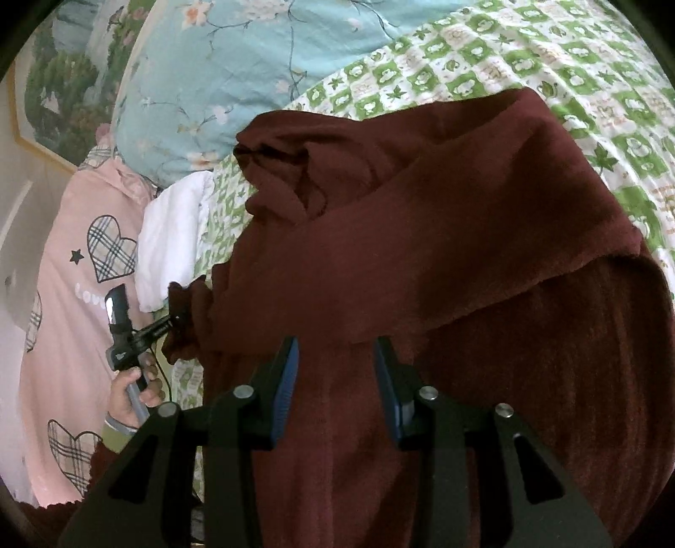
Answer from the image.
The distance between the lens and point (372, 94) is 27.5 cm.
From the lens, point (289, 75) is about 33.9 cm away.
Between point (395, 95) and point (190, 245), the object deeper in the scene is point (190, 245).
As the crow flies, point (395, 95) to point (347, 480) is 38.4 cm.
